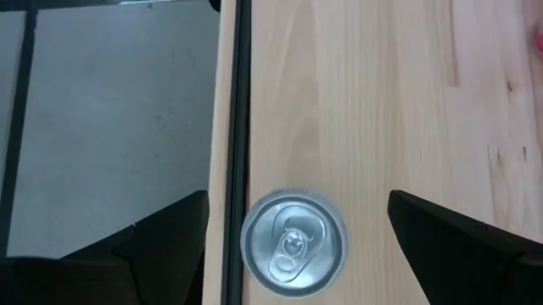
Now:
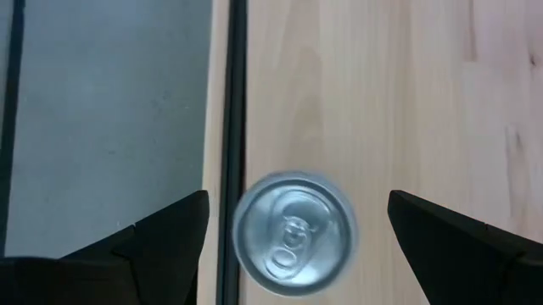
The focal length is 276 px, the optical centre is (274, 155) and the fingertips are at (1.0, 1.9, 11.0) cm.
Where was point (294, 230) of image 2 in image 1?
[293, 240]
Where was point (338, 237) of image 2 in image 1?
[331, 246]
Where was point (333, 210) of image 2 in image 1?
[327, 223]
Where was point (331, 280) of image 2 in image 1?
[325, 282]
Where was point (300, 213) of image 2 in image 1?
[299, 225]
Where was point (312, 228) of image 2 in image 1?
[309, 238]
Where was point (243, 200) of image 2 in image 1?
[250, 214]
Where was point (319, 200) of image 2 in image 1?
[315, 214]
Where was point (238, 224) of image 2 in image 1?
[246, 236]
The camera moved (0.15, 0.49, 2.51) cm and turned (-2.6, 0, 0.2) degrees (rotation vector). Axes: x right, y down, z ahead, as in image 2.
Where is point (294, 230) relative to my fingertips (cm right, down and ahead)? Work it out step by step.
Match in image 1: (293, 240)
Lens distortion: small
Without the rotation = (293, 240) rotated by (2.6, 0, -0.2) degrees = (293, 226)
Shift in y = 226 - 230 = -4 px, too small to triangulate
Depth by eye: about 12.5 cm
Right of the camera = (x - centre x) * depth / focal length = (294 - 274) * 12.5 / 276 = 0.9 cm
Down from the camera = (y - centre y) * depth / focal length = (230 - 155) * 12.5 / 276 = 3.4 cm
Offset = (right, down, depth) - fingertips = (0.9, 3.4, 12.5) - (1.0, 1.9, 11.0) = (-0.1, 1.5, 1.5) cm
Would closing now pinch that exact spot? no
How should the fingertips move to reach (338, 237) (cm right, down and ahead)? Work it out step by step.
Match in image 1: (331, 246)
Lens distortion: small
Without the rotation = (331, 246) rotated by (2.6, 0, -0.2) degrees = (331, 232)
Shift in x = 331 - 338 = -7 px, too small to triangulate
Depth by eye: about 12.6 cm
Right of the camera = (x - centre x) * depth / focal length = (338 - 274) * 12.6 / 276 = 2.9 cm
Down from the camera = (y - centre y) * depth / focal length = (237 - 155) * 12.6 / 276 = 3.7 cm
Offset = (right, down, depth) - fingertips = (2.9, 3.7, 12.6) - (1.0, 1.9, 11.0) = (1.9, 1.8, 1.6) cm
Would closing now pinch that exact spot? no
